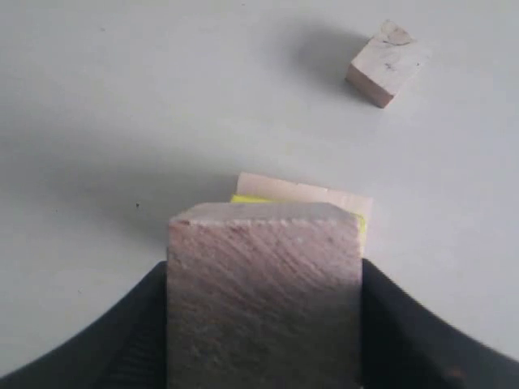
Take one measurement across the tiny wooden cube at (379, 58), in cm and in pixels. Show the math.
True size ≈ 3.7 cm
Edges: (365, 46), (406, 80)
Size in pixels = √((406 - 365)² + (80 - 46)²) = 53 px
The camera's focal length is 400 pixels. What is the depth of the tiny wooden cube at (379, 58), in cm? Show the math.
Distance from the camera = focal length · true size / size in pixels = 400 · 3.7 / 53 = 27.9 cm
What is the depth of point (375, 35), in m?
0.28
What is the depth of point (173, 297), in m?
0.09
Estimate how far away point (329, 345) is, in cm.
7.4
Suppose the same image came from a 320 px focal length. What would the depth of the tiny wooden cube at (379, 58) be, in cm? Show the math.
Distance from the camera = focal length · true size / size in pixels = 320 · 3.7 / 53 = 22.3 cm
